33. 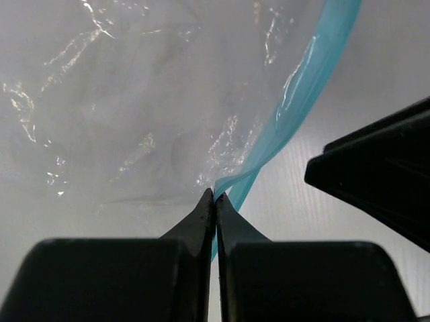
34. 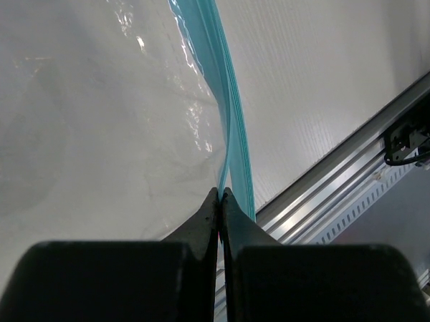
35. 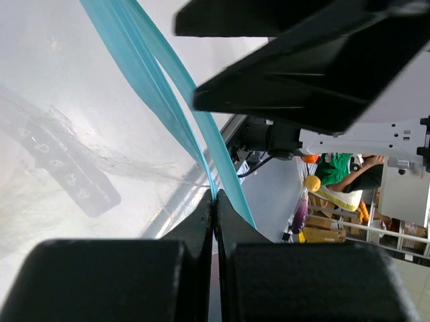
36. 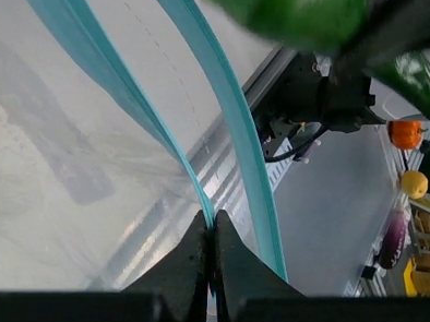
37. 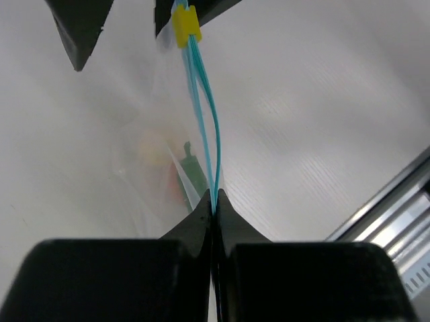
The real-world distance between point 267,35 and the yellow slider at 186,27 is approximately 10.8 inches.
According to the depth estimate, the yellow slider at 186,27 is 4.4 inches from the camera.
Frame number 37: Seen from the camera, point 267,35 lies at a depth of 13.8 inches.
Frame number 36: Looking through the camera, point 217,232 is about 4.8 inches away.
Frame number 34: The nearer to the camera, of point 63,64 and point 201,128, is point 63,64.
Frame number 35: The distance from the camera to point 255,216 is 28.0 inches.
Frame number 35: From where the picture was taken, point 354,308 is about 1.1 inches away.
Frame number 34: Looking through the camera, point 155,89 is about 9.3 inches away.
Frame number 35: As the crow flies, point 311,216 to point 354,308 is 180.6 inches.
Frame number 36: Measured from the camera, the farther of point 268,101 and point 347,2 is point 268,101.
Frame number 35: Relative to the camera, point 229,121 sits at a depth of 22.1 inches.
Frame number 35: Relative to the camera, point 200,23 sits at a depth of 6.6 inches.
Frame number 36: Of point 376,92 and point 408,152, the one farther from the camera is point 408,152.
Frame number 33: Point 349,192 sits 4.4 inches from the camera.
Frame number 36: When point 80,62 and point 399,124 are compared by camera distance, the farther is point 399,124.
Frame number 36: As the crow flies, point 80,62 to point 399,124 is 30.0 inches.
